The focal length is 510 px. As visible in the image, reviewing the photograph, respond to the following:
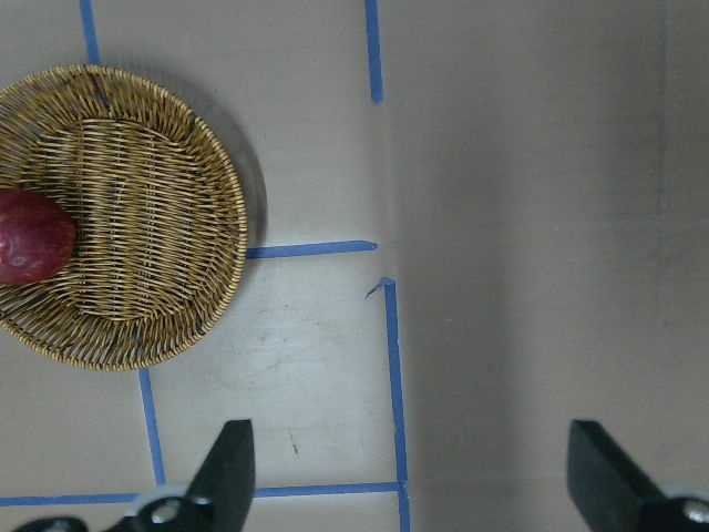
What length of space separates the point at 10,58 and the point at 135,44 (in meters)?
0.110

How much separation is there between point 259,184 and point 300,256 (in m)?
0.072

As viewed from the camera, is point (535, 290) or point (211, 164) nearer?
point (211, 164)

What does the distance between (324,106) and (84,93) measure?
7.66 inches

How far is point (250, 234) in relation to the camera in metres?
0.457

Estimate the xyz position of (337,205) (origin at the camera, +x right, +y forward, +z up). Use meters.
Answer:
(-0.018, 0.450, 0.055)

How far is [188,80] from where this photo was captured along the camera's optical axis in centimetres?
43.6

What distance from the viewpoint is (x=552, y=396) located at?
472 millimetres

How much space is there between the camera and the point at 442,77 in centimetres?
42.8

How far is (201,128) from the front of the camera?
40.3cm

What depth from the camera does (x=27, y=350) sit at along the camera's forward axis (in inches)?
19.04

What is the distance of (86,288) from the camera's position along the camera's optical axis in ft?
1.519

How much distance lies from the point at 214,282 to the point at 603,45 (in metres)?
0.380

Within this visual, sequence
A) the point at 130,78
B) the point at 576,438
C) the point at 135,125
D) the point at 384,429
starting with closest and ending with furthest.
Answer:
the point at 576,438 < the point at 130,78 < the point at 135,125 < the point at 384,429

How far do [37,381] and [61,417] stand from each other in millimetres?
41

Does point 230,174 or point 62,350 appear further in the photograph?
point 62,350

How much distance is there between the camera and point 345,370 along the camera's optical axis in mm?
476

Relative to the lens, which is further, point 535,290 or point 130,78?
point 535,290

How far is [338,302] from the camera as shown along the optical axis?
0.465m

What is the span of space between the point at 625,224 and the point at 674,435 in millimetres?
205

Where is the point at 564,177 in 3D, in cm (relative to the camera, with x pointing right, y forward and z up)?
(17.6, 43.8, 7.7)

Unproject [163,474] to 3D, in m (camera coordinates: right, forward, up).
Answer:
(-0.190, 0.502, -0.203)

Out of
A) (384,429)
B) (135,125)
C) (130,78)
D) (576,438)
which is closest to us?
(576,438)
